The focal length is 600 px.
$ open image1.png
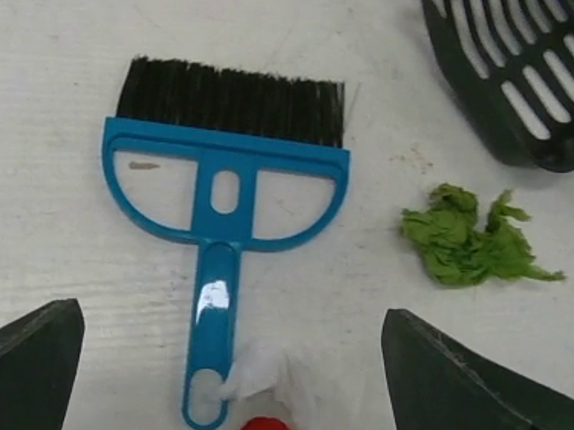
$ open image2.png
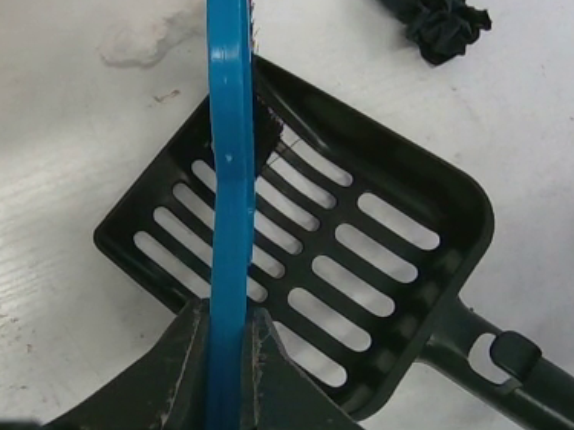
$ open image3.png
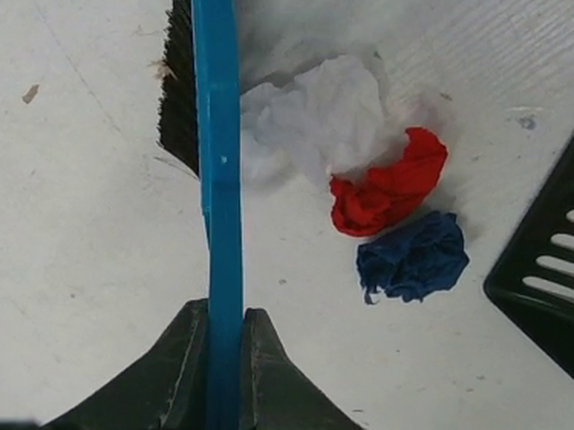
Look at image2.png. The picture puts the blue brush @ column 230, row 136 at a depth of 0.14 m.
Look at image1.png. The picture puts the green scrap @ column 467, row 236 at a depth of 0.27 m.
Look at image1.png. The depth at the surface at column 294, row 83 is 0.28 m.
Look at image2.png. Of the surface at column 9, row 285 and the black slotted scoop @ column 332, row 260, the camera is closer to the surface at column 9, row 285.
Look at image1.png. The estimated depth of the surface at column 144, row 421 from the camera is 0.23 m.
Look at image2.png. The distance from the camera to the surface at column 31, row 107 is 0.21 m.
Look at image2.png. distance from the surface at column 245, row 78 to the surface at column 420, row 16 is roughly 0.13 m
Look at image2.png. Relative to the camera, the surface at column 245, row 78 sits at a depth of 0.14 m.
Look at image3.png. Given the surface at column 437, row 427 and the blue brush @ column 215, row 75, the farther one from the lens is the surface at column 437, row 427.
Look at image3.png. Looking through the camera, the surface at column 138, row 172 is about 0.25 m away.
